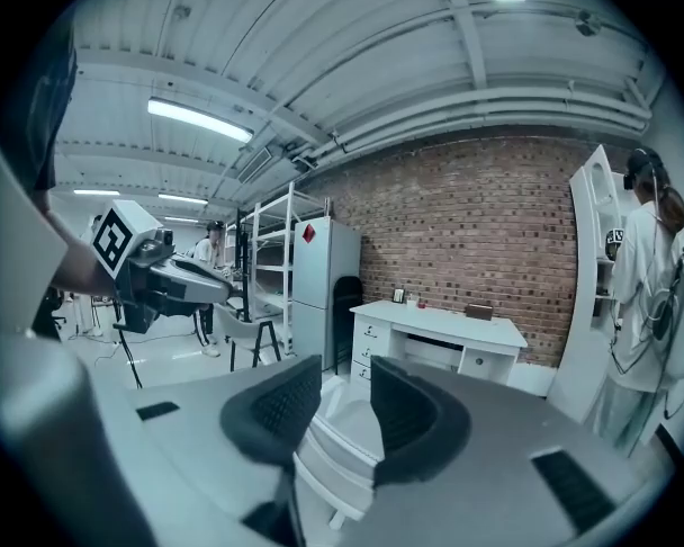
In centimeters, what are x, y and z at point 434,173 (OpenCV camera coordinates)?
(87.4, -95.0, 135.2)

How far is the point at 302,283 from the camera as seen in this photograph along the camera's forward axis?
1.638 metres

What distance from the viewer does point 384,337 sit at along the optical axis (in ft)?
3.806

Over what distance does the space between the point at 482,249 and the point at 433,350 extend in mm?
949

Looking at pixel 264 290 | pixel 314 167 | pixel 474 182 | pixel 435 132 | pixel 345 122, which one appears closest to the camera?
pixel 474 182

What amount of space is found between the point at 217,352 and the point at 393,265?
2.127m

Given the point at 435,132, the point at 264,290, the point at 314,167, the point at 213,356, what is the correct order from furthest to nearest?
the point at 264,290 > the point at 314,167 > the point at 213,356 > the point at 435,132

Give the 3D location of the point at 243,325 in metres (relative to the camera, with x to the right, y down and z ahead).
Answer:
(-0.704, 0.371, 1.086)

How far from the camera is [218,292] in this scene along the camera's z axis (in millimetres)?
179

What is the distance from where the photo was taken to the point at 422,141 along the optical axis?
1.391 metres

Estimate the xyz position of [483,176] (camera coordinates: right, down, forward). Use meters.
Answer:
(1.203, -0.843, 1.076)

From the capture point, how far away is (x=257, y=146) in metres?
2.072

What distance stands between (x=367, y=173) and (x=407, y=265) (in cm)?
117.9

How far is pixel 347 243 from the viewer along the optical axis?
1.638 metres

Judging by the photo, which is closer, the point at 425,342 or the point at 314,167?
the point at 425,342

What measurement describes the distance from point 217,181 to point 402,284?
4.087 m

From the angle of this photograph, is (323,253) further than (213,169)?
No

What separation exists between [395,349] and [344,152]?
2.120 meters

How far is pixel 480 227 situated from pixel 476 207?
0.180 m

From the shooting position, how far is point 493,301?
108.1 cm

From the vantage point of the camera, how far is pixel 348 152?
68.38 inches

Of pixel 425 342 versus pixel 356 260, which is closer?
pixel 425 342

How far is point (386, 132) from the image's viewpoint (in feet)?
4.511
